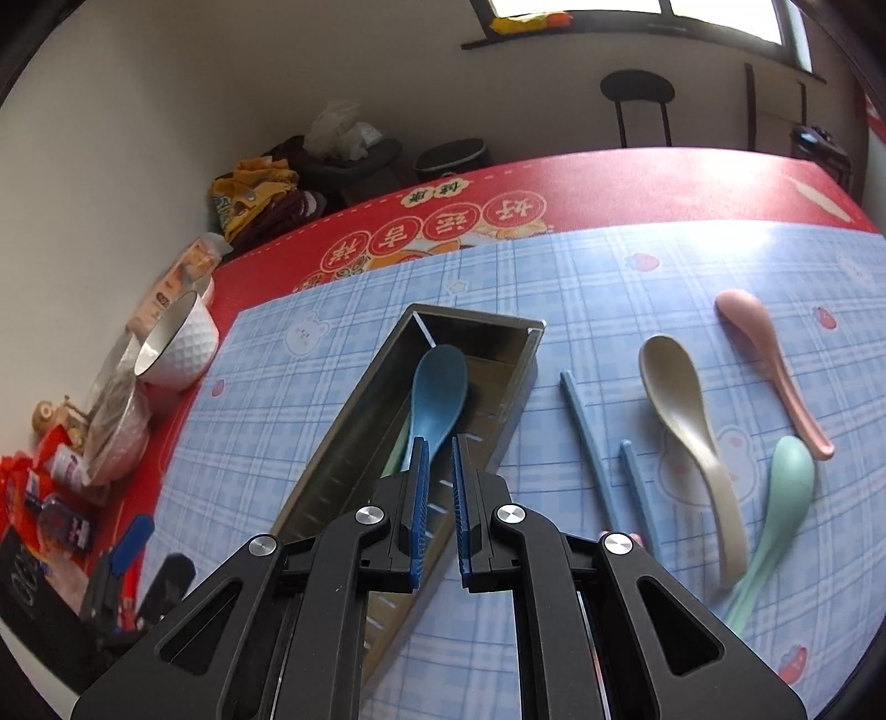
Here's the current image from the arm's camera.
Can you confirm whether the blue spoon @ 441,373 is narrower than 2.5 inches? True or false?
true
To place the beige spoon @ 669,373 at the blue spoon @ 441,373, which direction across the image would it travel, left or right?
left
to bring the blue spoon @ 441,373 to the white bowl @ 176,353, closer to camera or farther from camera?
farther
